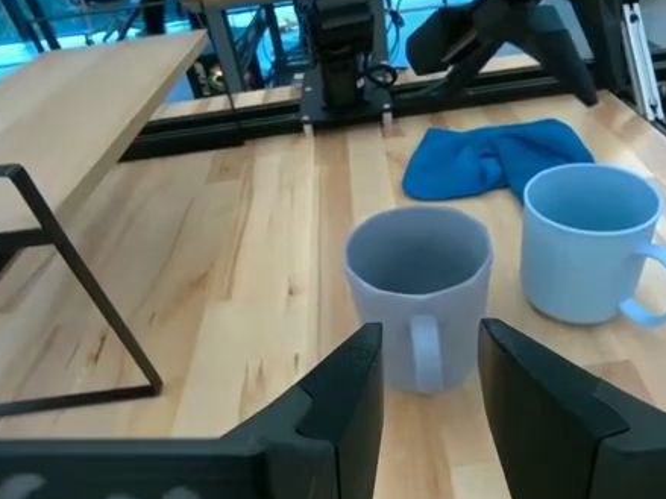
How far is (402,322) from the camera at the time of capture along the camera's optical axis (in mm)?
266

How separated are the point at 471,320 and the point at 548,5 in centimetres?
20.0

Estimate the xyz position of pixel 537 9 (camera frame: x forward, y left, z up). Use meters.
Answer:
(0.284, -0.123, 0.144)

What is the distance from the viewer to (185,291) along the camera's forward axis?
45.0 cm

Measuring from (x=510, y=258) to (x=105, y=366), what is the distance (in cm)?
33.6

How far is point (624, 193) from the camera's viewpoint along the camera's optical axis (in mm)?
325

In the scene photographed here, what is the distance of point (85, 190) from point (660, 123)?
601 millimetres

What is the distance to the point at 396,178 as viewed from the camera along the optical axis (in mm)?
546

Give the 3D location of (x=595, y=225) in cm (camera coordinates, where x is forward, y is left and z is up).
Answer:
(34.9, -19.6, 1.8)

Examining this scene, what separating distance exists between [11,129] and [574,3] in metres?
0.411

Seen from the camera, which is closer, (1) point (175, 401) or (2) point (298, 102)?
(1) point (175, 401)

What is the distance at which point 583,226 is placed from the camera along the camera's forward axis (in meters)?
0.354

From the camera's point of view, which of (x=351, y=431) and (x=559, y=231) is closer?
(x=351, y=431)

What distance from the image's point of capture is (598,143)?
0.535 m

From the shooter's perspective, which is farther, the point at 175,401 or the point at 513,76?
the point at 513,76

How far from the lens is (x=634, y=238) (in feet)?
0.907

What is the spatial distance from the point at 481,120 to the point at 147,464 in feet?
2.145

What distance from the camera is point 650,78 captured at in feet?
1.855

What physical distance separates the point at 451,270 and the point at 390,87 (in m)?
0.450

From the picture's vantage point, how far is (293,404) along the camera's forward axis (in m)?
0.068

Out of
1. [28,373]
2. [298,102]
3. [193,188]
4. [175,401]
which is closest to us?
[175,401]

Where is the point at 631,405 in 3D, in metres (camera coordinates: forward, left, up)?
(0.062, -0.040, -0.021)

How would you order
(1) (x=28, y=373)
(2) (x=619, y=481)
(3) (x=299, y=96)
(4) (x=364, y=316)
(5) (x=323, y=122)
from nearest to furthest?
(2) (x=619, y=481) → (4) (x=364, y=316) → (1) (x=28, y=373) → (5) (x=323, y=122) → (3) (x=299, y=96)
